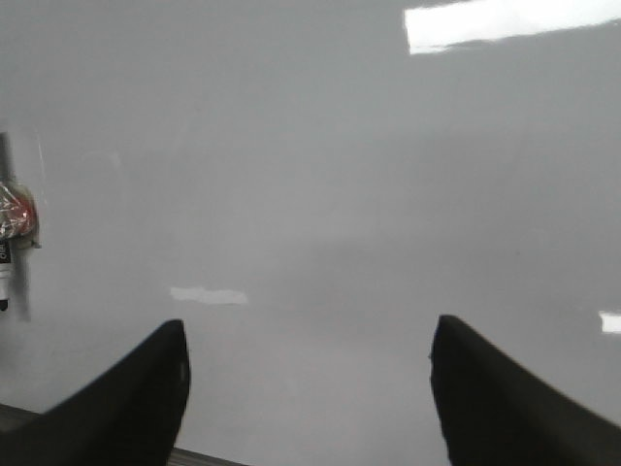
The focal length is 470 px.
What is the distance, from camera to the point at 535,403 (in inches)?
3.05

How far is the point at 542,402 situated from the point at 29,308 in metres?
0.370

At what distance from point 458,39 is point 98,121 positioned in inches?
9.39

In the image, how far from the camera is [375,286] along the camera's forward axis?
25.3cm

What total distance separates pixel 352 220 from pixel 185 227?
0.360 feet

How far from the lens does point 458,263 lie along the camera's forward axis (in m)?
0.237

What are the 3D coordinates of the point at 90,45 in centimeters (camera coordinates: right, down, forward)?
(-15.5, -12.3, 33.2)

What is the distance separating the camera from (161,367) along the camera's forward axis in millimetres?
94

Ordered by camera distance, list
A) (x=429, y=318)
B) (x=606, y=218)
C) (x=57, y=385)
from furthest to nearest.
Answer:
1. (x=57, y=385)
2. (x=429, y=318)
3. (x=606, y=218)

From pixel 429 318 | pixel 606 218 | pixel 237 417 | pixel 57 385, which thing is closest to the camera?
pixel 606 218

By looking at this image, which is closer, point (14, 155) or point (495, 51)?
point (495, 51)

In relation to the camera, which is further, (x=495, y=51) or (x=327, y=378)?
(x=327, y=378)

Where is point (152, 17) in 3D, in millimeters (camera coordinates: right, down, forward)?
(-105, -133, 312)

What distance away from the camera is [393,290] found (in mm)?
249

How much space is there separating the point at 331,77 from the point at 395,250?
0.334ft

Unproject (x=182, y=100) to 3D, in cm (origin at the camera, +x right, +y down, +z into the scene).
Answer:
(-8.3, -7.7, 30.1)

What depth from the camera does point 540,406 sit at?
7.6cm

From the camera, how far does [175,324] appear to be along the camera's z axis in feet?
0.359

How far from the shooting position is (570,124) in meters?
0.222

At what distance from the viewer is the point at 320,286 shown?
0.264 meters

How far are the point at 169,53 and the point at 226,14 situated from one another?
4.6 cm

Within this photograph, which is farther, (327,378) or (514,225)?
(327,378)

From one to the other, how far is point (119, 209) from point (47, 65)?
12.7cm
